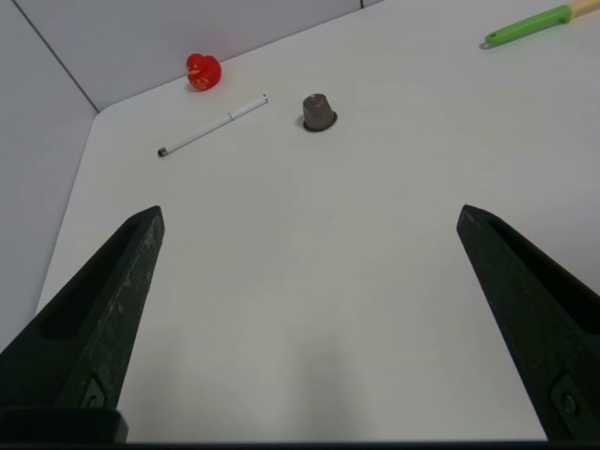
1. How far does the surface at (466, 395) lie from the point of view of this shot? In centimeters, please.
22.6
2. Could you estimate how far the surface at (245, 122) is from the camera? In centimeters, please.
44.0
3. Judging by depth only, is the surface at (201, 42) nearer to the viewer than the surface at (410, 371)? True or false?
false
4. Is it the case that the surface at (351, 342) lies farther from the camera than the surface at (550, 420)? True or false?
true
5. what is distance between the surface at (245, 122) and the surface at (550, 420)
In centimeters, please.
40.2
6. Give me the range from the camera to the surface at (155, 414). In centimeters, please.
26.5
